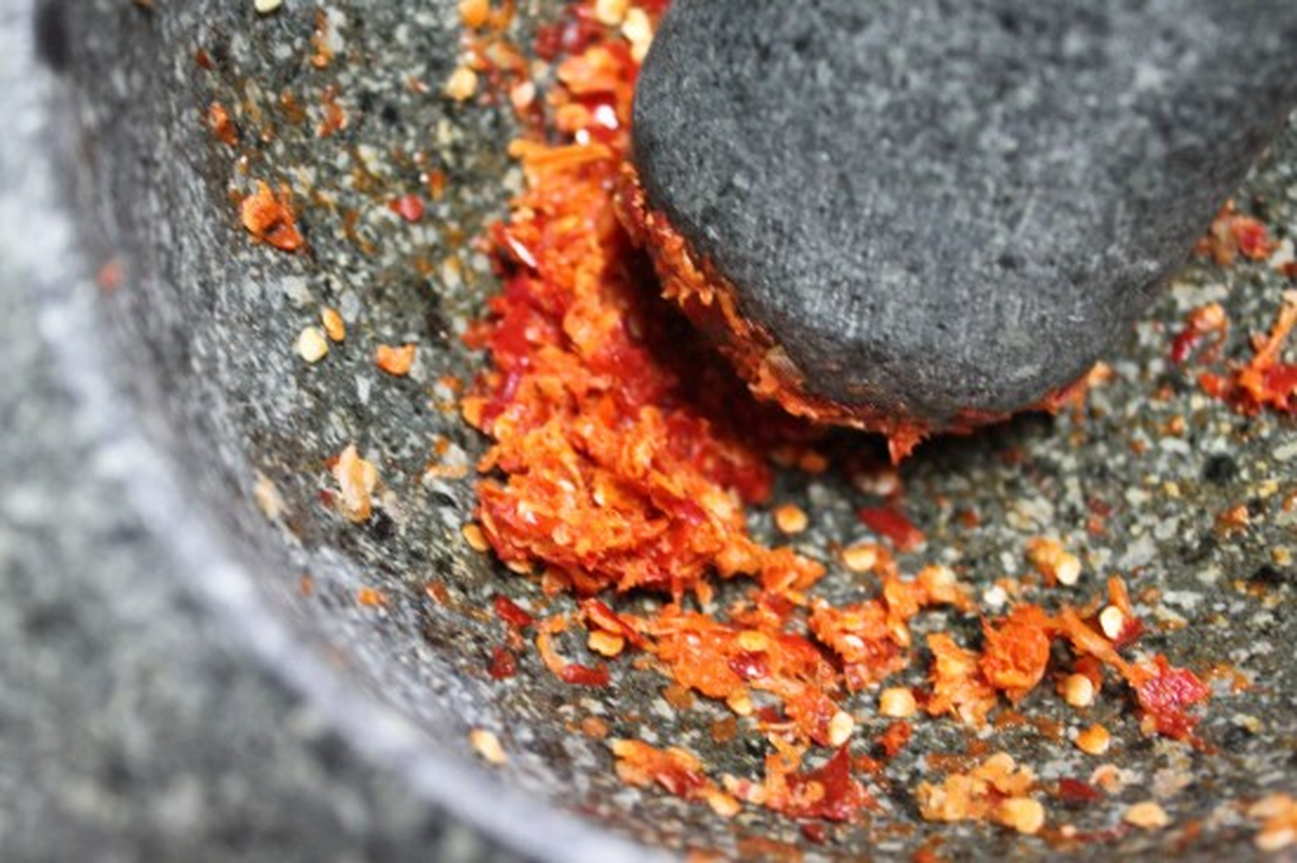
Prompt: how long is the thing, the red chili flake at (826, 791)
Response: 1.0 cm

